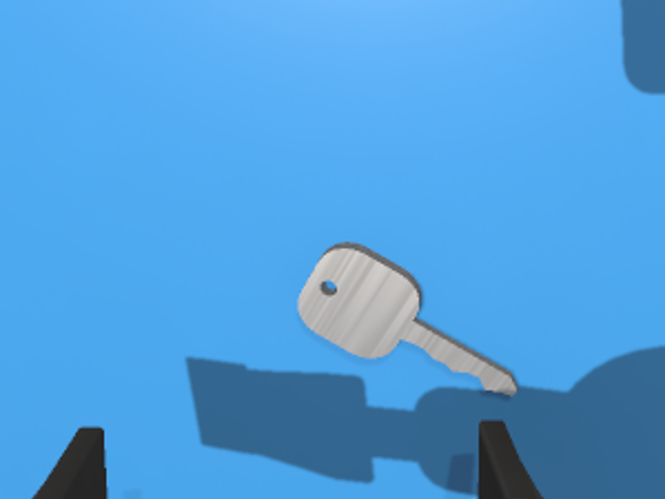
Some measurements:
the key at <382, 313> to the point at <326, 154> dist ... 3.9 cm
estimated 3D distance, the point at <216, 245> to the point at <103, 329> ... 4.3 cm
depth to the key at <382, 313> ... 18.0 cm
estimated depth of the point at <63, 282> ... 20.3 cm
range the point at <32, 151> to the point at <29, 429> ... 8.6 cm
